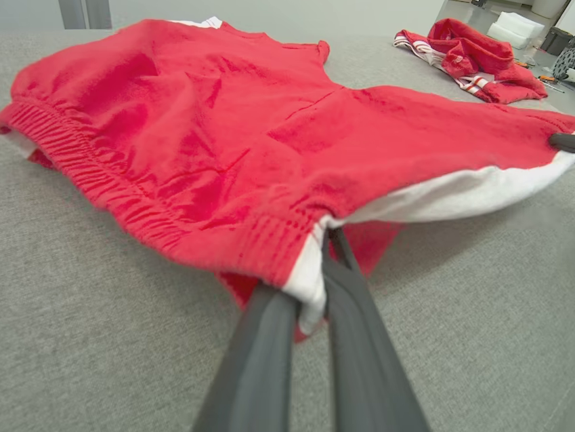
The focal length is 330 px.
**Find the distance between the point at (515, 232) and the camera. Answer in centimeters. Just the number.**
23.9

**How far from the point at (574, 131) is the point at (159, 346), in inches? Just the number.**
12.9

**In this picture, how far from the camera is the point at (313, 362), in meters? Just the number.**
0.148

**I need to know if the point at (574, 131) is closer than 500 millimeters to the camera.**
Yep

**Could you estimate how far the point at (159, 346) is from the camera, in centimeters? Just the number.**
13.6

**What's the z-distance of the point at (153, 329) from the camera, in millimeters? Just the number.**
139

